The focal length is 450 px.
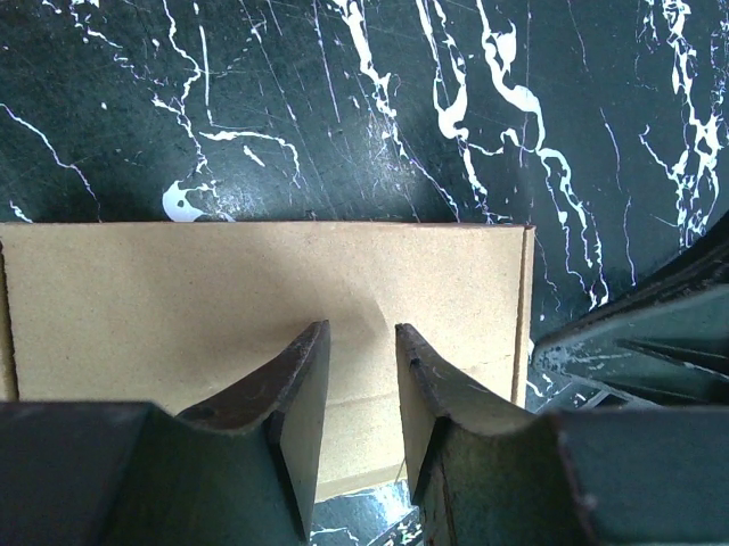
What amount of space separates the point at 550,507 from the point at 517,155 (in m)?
0.230

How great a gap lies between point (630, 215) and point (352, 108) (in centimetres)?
19.7

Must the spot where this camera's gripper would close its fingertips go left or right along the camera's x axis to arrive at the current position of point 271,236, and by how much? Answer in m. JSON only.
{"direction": "left", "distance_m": 0.028}

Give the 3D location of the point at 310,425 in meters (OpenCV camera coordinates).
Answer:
(-0.013, 0.034, 0.100)

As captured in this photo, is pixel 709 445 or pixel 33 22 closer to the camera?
pixel 709 445

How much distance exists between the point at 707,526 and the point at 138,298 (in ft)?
0.429

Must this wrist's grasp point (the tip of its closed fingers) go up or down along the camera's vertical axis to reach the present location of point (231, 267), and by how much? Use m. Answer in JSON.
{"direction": "up", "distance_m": 0.022}

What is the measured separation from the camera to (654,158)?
0.926 feet

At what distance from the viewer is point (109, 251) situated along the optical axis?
12.1cm

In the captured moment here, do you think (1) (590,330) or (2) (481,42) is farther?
(2) (481,42)

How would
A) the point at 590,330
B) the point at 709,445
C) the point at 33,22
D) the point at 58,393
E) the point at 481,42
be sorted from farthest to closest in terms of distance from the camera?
the point at 481,42 → the point at 590,330 → the point at 33,22 → the point at 58,393 → the point at 709,445

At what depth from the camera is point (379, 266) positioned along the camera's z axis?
0.511 feet

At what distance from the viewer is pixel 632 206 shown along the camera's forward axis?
0.280 meters

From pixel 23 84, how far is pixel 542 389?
287 millimetres

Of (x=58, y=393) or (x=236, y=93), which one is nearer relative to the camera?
(x=58, y=393)

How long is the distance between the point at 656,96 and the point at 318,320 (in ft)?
0.876

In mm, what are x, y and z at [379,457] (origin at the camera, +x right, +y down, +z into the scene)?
(5, 69, 168)

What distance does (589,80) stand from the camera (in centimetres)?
25.0

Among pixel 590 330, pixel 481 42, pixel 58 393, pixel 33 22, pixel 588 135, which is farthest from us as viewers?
pixel 588 135

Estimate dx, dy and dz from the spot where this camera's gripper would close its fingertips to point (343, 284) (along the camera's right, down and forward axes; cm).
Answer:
(-0.6, -1.7, 0.2)

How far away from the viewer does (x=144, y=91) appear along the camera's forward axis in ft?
0.530

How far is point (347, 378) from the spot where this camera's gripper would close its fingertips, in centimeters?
1.9

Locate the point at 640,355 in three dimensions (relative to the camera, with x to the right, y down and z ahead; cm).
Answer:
(11.1, 3.2, 17.8)

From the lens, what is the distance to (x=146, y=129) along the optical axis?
0.163 meters

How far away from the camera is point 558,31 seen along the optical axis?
236mm

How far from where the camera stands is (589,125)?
25.5 centimetres
